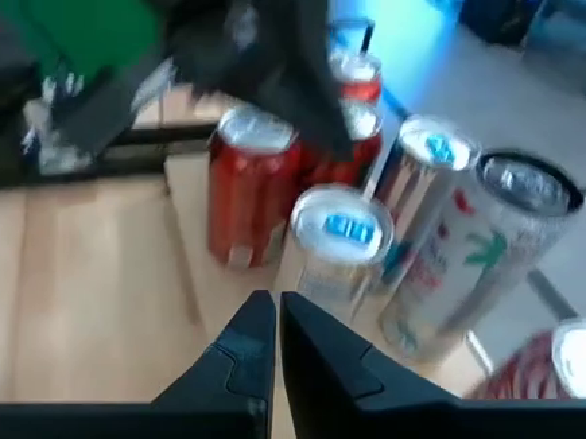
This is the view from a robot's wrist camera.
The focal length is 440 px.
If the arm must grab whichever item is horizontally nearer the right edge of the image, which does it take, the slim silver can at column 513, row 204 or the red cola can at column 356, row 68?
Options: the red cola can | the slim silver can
the slim silver can
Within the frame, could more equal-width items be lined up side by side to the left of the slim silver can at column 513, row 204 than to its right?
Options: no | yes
yes
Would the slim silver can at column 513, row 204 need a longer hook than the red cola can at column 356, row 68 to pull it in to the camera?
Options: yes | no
no
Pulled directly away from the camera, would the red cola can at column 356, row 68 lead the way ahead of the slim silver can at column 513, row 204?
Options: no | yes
yes
